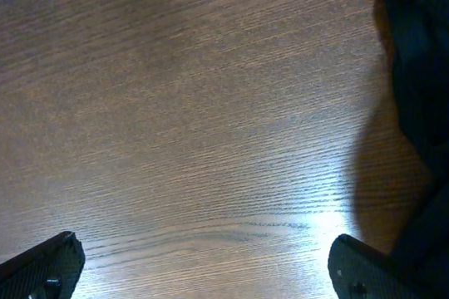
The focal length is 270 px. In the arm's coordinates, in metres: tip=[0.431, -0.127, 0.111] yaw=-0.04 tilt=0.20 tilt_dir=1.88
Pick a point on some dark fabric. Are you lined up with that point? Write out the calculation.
Dark fabric: pixel (432, 23)
Spot straight below the gripper: (217, 157)
Gap right in the picture ~ 0.125 m
Gap up in the picture ~ 0.090 m
Picture right, in the arm's axes = (cos(yaw), sin(yaw)) = (cos(-0.04), sin(-0.04)) = (0.999, -0.040)
Picture up, in the arm's axes = (-sin(yaw), cos(yaw)) = (0.040, 0.999)
Move = gap right * picture right + gap up * picture up = 0.125 * (0.999, -0.040) + 0.090 * (0.040, 0.999) = (0.128, 0.085) m
Goal = tip + move = (0.431, -0.127) + (0.128, 0.085) = (0.559, -0.042) m
Distance to move = sqrt(0.128**2 + 0.085**2) = 0.154 m
Lined up (within 0.02 m)? 0.154 >= 0.02, so no
